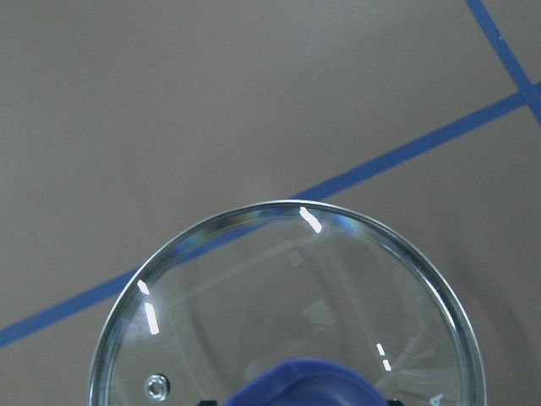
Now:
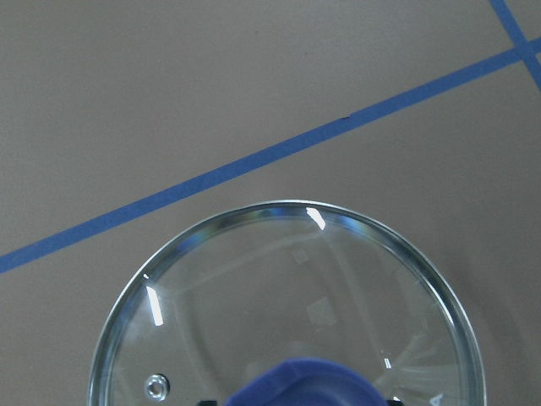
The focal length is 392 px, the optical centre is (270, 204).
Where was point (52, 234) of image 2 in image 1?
[49, 308]
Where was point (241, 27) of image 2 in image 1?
[234, 83]
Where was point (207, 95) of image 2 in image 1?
[202, 156]
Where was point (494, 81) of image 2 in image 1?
[499, 128]
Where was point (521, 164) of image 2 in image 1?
[530, 215]
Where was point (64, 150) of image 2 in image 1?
[58, 219]
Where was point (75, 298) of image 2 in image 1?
[75, 374]
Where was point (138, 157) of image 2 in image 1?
[133, 224]
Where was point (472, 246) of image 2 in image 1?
[482, 305]
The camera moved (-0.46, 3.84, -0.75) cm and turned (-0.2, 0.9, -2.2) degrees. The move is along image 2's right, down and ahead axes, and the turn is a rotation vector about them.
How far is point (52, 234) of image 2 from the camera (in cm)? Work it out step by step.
Same point in image 1: (49, 308)
Lens distortion: small
Without the rotation = (49, 308) rotated by (0.2, -0.9, 2.2) degrees = (37, 299)
Disparity in y = 299 - 234 = 65 px
Pixels from centre = 299 - 204 = 95 px
Depth = (focal length * move down - pixels from centre * move ahead) / disparity = (392 * 3.84 - 95 * (-0.75)) / 65 = (1505.28 - (-71.25)) / 65 = 1576.53 / 65 = 24.3 cm
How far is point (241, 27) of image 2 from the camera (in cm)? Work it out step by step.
Same point in image 1: (234, 83)
Lens distortion: small
Without the rotation = (234, 83) rotated by (0.2, -0.9, 2.2) degrees = (232, 80)
Disparity in y = 80 - 27 = 53 px
Pixels from centre = 80 - 204 = -124 px
Depth = (focal length * move down - pixels from centre * move ahead) / disparity = (392 * 3.84 - (-124) * (-0.75)) / 53 = (1505.28 - 93) / 53 = 1412.28 / 53 = 26.6 cm
